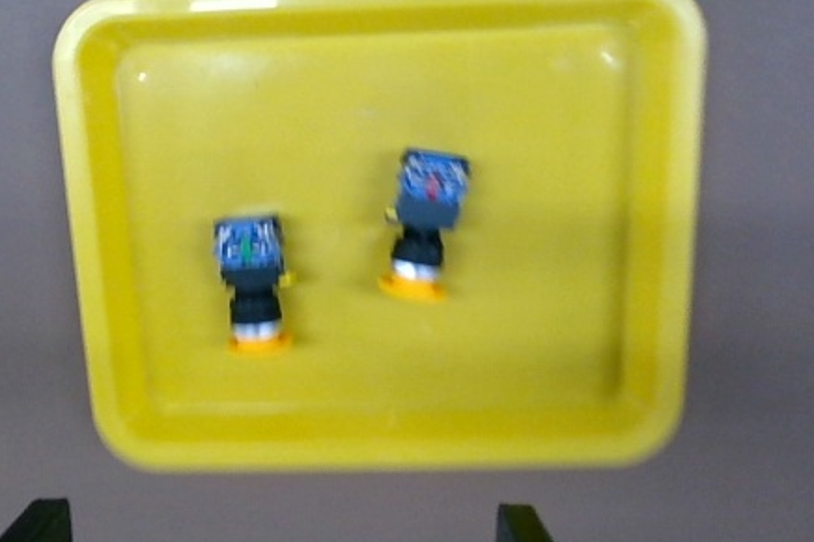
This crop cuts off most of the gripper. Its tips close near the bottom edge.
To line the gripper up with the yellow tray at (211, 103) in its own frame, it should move 5.8 centimeters left and 11.7 centimeters up.
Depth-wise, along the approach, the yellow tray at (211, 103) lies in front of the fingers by 25.8 centimeters.
